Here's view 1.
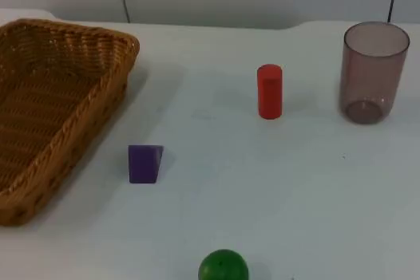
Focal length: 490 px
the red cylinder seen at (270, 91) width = 2.9 centimetres
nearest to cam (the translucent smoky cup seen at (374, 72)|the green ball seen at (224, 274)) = the green ball
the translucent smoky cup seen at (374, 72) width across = 6.4 centimetres
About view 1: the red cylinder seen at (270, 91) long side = 6.4 centimetres
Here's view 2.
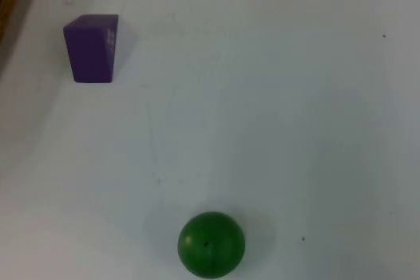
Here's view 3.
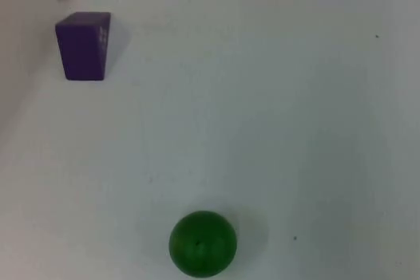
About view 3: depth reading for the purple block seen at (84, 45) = 36.0 centimetres
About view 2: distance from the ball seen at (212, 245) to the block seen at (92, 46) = 17.7 centimetres
